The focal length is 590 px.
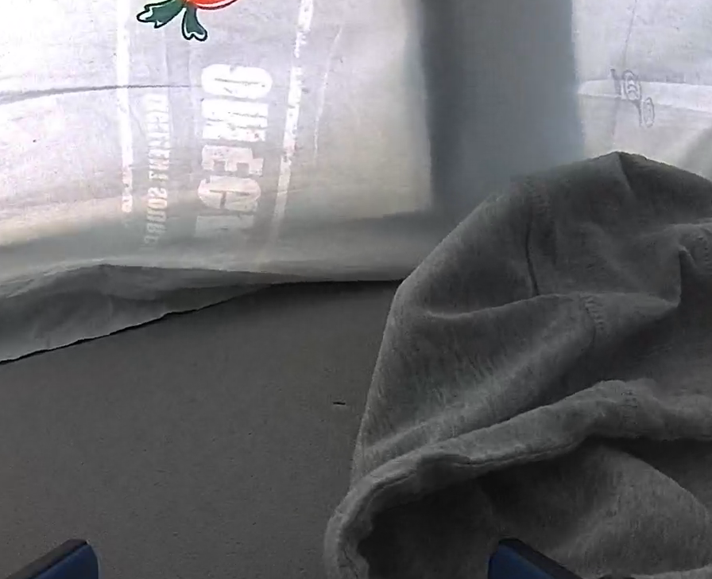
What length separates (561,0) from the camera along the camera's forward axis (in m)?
0.235

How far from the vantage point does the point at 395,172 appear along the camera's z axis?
27.5 centimetres

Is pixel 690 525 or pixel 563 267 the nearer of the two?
pixel 690 525

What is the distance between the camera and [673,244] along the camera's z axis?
0.218m

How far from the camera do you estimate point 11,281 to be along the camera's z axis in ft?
0.873

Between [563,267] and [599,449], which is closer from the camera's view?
[599,449]

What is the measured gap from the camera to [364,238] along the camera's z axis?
28.0cm

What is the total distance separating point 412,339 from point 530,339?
40 mm

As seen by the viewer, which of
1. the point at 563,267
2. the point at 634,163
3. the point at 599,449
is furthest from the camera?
the point at 634,163

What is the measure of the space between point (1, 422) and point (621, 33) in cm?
33.9

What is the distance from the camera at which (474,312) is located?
195 millimetres

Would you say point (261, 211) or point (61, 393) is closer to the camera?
point (61, 393)

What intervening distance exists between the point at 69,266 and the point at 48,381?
0.191ft

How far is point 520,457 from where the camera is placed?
146mm

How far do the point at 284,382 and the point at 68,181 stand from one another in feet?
0.484

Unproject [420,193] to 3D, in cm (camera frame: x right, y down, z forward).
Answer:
(3.1, -4.6, 28.0)

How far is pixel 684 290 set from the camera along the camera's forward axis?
211 millimetres

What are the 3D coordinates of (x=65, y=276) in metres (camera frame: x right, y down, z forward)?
(-0.138, -0.011, 0.261)

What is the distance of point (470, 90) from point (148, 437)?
19.8cm

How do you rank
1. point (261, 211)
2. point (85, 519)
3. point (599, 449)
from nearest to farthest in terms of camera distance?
point (599, 449)
point (85, 519)
point (261, 211)

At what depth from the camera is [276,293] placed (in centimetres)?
27.2

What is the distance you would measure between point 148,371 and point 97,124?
116 millimetres

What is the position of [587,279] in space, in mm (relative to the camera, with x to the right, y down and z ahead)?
(89, -7, 218)
